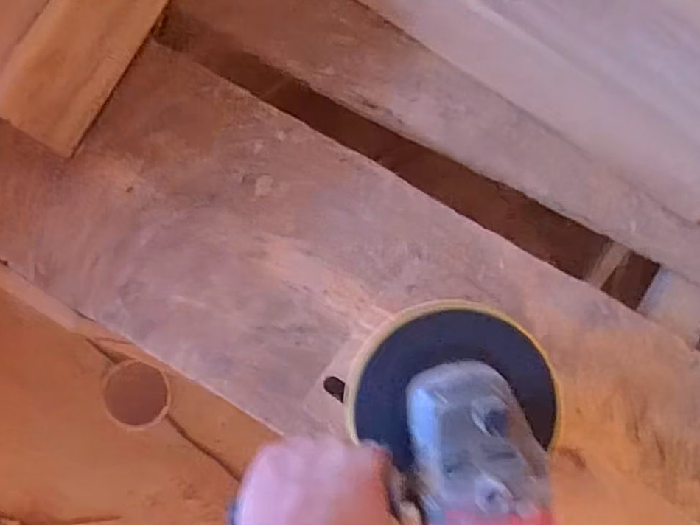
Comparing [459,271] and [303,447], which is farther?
[459,271]

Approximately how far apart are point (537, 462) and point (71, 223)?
0.559m

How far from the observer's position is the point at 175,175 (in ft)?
2.023

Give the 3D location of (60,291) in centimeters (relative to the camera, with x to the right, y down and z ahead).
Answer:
(-33.5, 3.7, 61.8)

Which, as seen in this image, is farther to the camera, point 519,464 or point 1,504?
point 1,504

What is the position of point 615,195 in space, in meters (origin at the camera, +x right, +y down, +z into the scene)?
(0.281, -0.068, 0.579)

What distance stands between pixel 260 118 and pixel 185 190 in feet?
0.383

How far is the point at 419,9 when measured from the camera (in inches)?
22.25

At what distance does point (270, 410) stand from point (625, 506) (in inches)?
13.72

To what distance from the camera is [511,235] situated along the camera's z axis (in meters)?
1.320

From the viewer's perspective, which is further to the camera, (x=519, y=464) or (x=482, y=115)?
(x=482, y=115)

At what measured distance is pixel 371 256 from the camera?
1.929 ft

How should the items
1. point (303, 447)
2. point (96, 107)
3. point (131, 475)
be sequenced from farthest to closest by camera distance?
point (131, 475) → point (96, 107) → point (303, 447)

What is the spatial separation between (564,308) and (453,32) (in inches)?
11.87

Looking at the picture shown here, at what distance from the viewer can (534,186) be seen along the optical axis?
1.962 ft

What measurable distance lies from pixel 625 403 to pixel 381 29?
482 mm

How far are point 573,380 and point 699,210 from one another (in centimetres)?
20.9

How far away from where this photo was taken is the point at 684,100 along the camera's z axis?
429 mm

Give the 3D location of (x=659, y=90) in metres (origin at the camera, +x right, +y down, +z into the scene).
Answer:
(0.244, -0.132, 0.442)

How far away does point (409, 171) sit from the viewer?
135.0 centimetres

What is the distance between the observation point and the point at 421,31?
1.946ft

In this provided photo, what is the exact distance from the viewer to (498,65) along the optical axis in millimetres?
564

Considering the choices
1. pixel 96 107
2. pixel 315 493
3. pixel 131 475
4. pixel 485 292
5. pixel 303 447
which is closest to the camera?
pixel 315 493
